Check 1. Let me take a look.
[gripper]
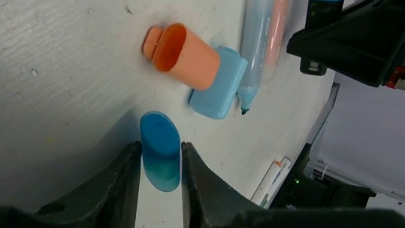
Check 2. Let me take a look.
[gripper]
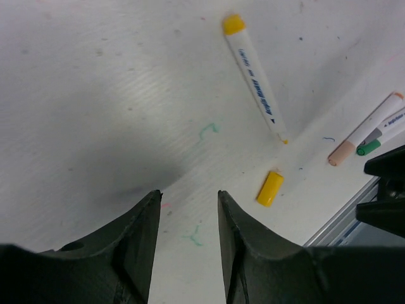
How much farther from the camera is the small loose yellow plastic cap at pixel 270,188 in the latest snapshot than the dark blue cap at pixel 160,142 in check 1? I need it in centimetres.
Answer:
8.7 cm
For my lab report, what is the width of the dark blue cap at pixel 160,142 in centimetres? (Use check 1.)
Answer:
1.7 cm
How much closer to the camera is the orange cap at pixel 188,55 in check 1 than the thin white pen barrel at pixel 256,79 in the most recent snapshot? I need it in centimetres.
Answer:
3.1 cm
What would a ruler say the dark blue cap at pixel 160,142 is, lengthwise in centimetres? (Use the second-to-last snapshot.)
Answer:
3.8 cm
